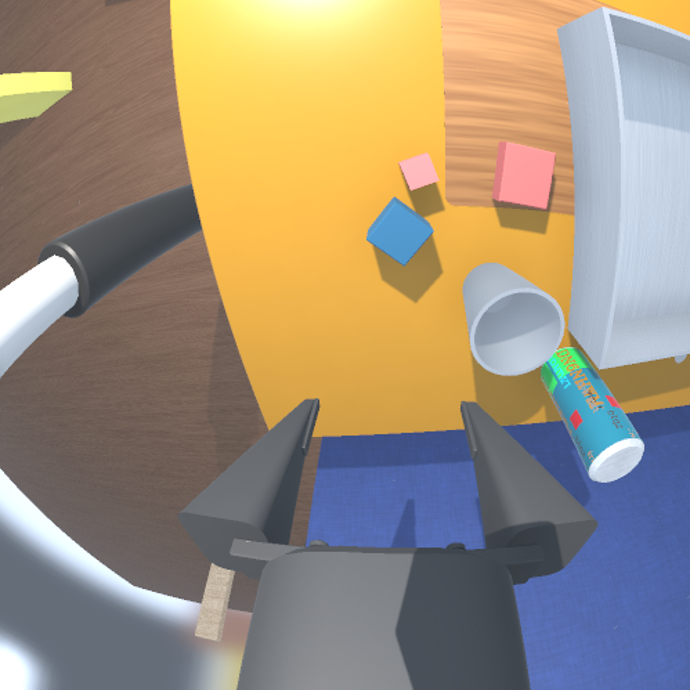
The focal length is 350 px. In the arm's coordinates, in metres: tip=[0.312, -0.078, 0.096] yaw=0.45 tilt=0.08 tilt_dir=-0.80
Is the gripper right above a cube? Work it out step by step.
Cube: at (398, 231)
Going straight down, the gripper lands at: (387, 279)
Offset right in the image ≈ 0.008 m
Offset up in the image ≈ 0.048 m
Image right, in the arm's axes = (cos(yaw), sin(yaw)) = (cos(0.45), sin(0.45)) = (0.900, 0.435)
Image up, in the arm's axes = (-sin(yaw), cos(yaw)) = (-0.435, 0.900)
Move = offset right · image right + offset up · image up = 0.008 · (0.900, 0.435) + 0.048 · (-0.435, 0.900) = (-0.014, 0.047) m
Target = tip + move = (0.312, -0.078) + (-0.014, 0.047) = (0.298, -0.031) m
Distance to move = √((-0.014)² + 0.047²) = 0.049 m
Lined up (within 0.02 m)? 0.049 ≥ 0.02, so no
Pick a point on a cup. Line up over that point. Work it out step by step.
Cup: at (510, 320)
Going straight down, the gripper lands at: (387, 279)
Offset right in the image ≈ 0.104 m
Offset up in the image ≈ -0.025 m
Image right, in the arm's axes = (cos(yaw), sin(yaw)) = (cos(0.45), sin(0.45)) = (0.900, 0.435)
Image up, in the arm's axes = (-sin(yaw), cos(yaw)) = (-0.435, 0.900)
Move = offset right · image right + offset up · image up = 0.104 · (0.900, 0.435) + (-0.025) · (-0.435, 0.900) = (0.104, 0.023) m
Target = tip + move = (0.312, -0.078) + (0.104, 0.023) = (0.416, -0.055) m
Distance to move = √(0.104² + 0.023²) = 0.107 m
Already lined up (within 0.02 m)? 0.107 ≥ 0.02, so no
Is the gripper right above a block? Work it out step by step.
Block: at (418, 170)
Going straight down, the gripper lands at: (387, 279)
Offset right in the image ≈ 0.021 m
Offset up in the image ≈ 0.091 m
Image right, in the arm's axes = (cos(yaw), sin(yaw)) = (cos(0.45), sin(0.45)) = (0.900, 0.435)
Image up, in the arm's axes = (-sin(yaw), cos(yaw)) = (-0.435, 0.900)
Move = offset right · image right + offset up · image up = 0.021 · (0.900, 0.435) + 0.091 · (-0.435, 0.900) = (-0.021, 0.091) m
Target = tip + move = (0.312, -0.078) + (-0.021, 0.091) = (0.291, 0.013) m
Distance to move = √((-0.021)² + 0.091²) = 0.093 m
Lined up (within 0.02 m)? 0.093 ≥ 0.02, so no
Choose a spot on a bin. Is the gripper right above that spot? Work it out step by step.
Bin: at (671, 191)
Going straight down, the gripper lands at: (387, 279)
Offset right in the image ≈ 0.259 m
Offset up in the image ≈ 0.115 m
Image right, in the arm's axes = (cos(yaw), sin(yaw)) = (cos(0.45), sin(0.45)) = (0.900, 0.435)
Image up, in the arm's axes = (-sin(yaw), cos(yaw)) = (-0.435, 0.900)
Move = offset right · image right + offset up · image up = 0.259 · (0.900, 0.435) + 0.115 · (-0.435, 0.900) = (0.183, 0.216) m
Target = tip + move = (0.312, -0.078) + (0.183, 0.216) = (0.495, 0.138) m
Distance to move = √(0.183² + 0.216²) = 0.283 m
Lined up (within 0.02 m)? 0.283 ≥ 0.02, so no
